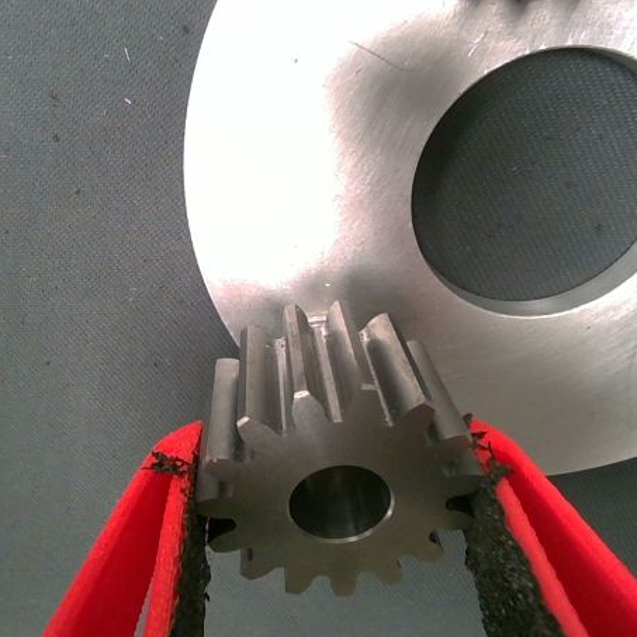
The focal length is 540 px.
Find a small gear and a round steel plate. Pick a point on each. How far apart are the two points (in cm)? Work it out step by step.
Small gear: pixel (328, 464), depth ≈ 7.6 cm
Round steel plate: pixel (331, 68), depth ≈ 9.3 cm
Difference in the image plane ≈ 6.3 cm
Depth difference = 9.3 - 7.6 = 1.7 cm
Total distance = √(difference in the image plane² + depth difference²) = √(6.3² + 1.7²) = 6.5 cm
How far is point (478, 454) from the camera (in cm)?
7.9
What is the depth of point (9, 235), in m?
0.118
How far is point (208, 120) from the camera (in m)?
0.098
